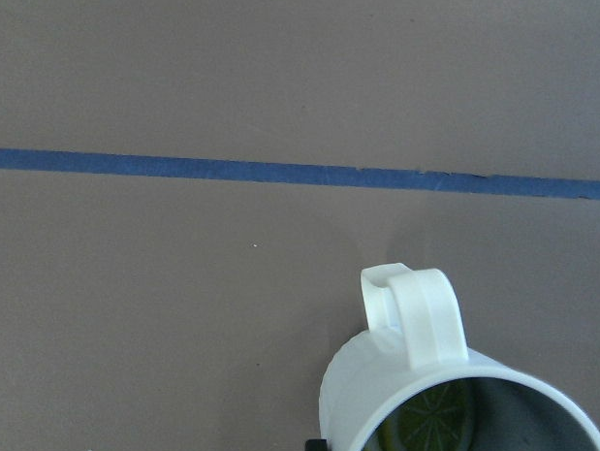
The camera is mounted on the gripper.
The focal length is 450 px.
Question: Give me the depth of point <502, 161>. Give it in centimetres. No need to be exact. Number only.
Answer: 23

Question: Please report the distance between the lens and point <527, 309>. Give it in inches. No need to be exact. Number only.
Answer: 9

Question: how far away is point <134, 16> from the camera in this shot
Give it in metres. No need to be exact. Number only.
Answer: 0.23

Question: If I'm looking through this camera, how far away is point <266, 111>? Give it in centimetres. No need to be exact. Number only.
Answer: 23

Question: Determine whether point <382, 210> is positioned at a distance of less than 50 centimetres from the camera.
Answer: Yep

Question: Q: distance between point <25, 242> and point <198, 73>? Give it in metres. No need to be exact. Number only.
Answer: 0.12

